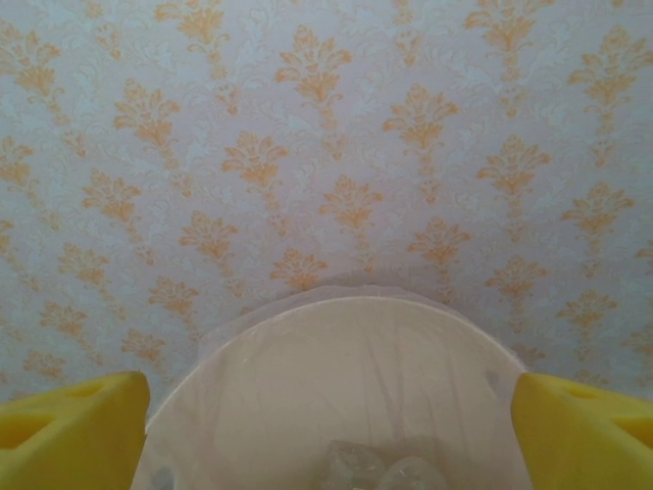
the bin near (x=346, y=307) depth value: 0.33 meters
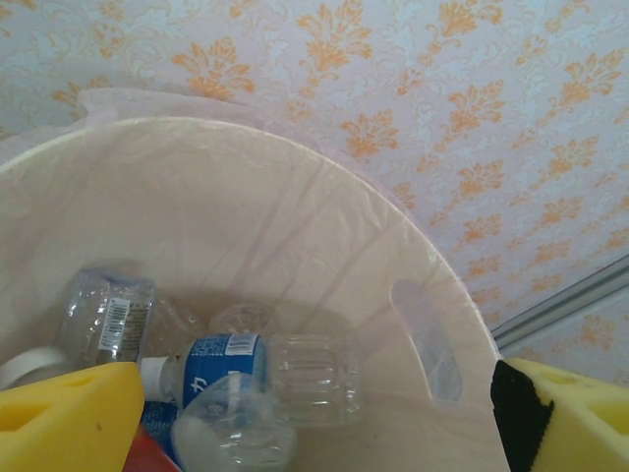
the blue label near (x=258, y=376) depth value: 0.26 meters
